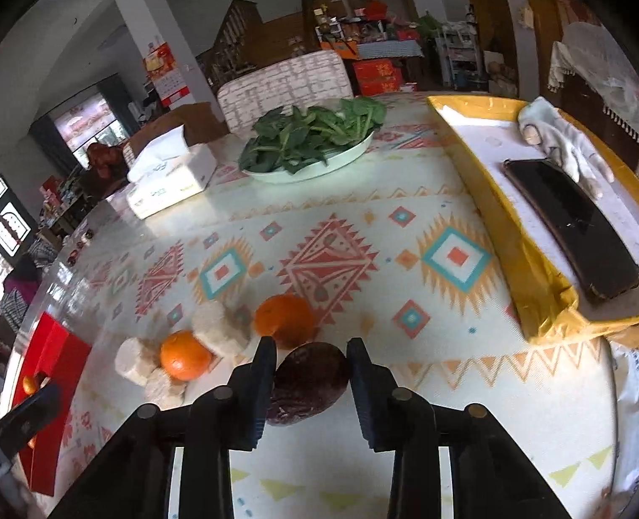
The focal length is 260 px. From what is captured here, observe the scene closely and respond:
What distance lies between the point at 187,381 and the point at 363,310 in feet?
0.419

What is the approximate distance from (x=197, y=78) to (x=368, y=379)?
291.5cm

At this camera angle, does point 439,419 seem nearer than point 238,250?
Yes

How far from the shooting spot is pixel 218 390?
7.3 cm

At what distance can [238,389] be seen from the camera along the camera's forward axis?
0.258 feet

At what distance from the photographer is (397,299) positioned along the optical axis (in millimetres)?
148

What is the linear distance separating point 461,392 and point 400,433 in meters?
0.065

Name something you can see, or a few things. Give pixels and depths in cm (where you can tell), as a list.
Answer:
- white tissue box (170,176): 30.9 cm
- dark red date (308,382): 9.5 cm
- black phone (573,222)
- yellow tray (506,222): 11.7 cm

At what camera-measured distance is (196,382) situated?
0.472 feet

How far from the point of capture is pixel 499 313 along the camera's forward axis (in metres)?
0.121

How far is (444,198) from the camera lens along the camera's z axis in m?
0.194

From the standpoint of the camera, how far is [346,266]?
175 millimetres

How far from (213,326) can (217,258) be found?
0.349 feet

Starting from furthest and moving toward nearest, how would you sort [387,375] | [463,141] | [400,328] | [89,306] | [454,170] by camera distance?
[89,306], [454,170], [463,141], [400,328], [387,375]

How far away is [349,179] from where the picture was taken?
249 mm

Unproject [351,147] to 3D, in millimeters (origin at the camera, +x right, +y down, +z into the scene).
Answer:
(33, -115, 245)

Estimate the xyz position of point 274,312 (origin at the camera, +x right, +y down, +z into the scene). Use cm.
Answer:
(-2.4, 2.8, 13.3)

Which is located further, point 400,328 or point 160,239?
point 160,239
